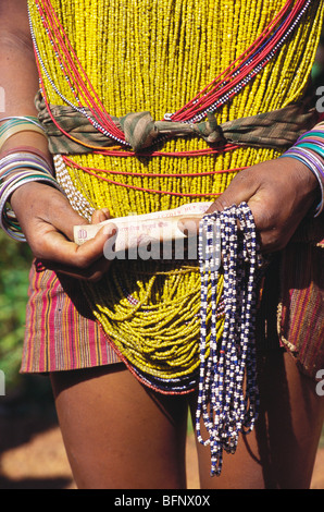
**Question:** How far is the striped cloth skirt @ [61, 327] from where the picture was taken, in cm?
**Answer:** 93.9

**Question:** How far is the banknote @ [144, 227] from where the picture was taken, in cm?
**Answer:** 83.3

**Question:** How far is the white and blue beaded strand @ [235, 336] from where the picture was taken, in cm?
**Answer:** 84.9

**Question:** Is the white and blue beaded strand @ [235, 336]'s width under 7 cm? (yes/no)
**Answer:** yes

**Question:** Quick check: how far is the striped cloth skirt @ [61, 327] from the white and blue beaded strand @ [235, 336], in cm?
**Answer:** 19.5

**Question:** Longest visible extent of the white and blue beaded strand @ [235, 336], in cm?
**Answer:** 24.8

